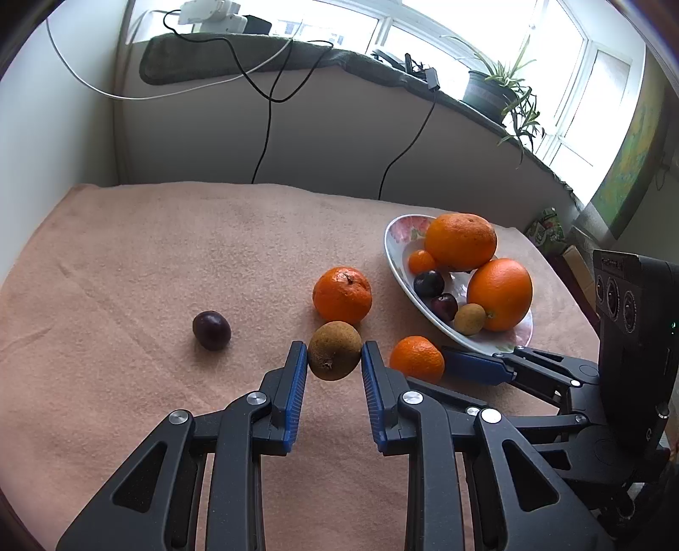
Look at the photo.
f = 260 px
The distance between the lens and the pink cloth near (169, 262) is 17 cm.
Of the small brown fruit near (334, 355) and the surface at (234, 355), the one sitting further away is the surface at (234, 355).
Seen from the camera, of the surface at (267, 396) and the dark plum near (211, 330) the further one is the dark plum near (211, 330).
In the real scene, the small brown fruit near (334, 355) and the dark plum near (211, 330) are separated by 7 cm, point to point.
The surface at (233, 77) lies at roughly 27 cm from the camera.
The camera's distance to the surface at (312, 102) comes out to 33 cm.
